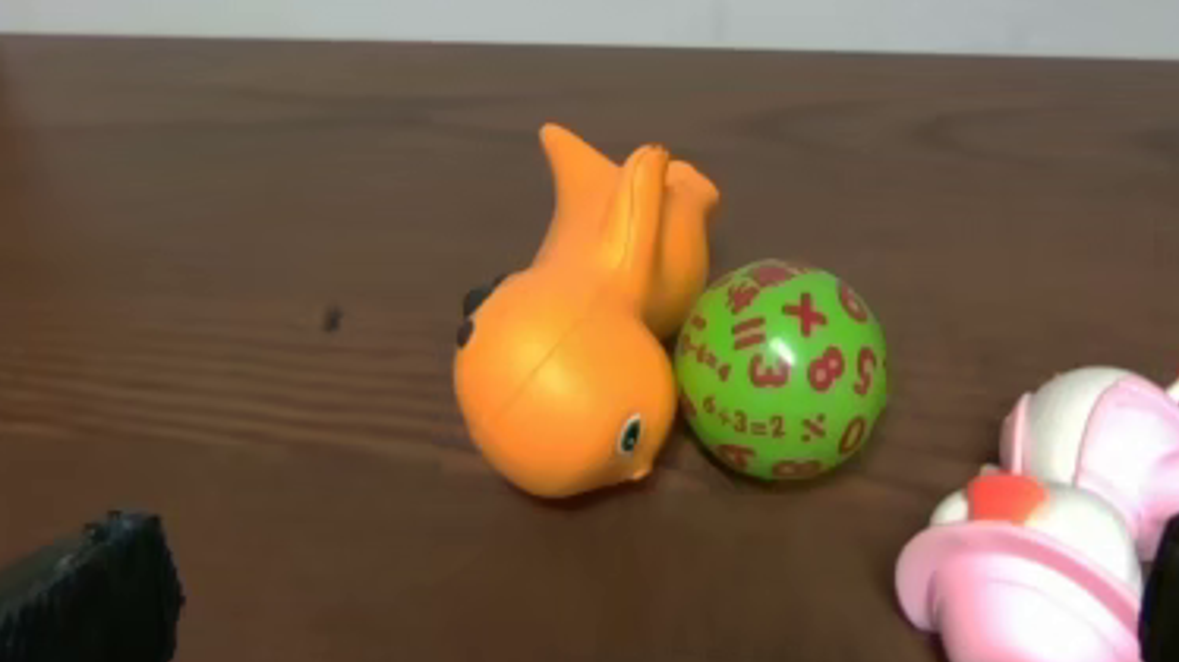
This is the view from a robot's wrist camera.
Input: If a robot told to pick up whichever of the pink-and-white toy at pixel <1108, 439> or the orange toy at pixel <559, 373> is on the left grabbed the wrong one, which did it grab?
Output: the pink-and-white toy
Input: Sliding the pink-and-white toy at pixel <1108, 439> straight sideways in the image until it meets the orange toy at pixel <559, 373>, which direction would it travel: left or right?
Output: left
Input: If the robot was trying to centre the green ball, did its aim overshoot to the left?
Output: yes
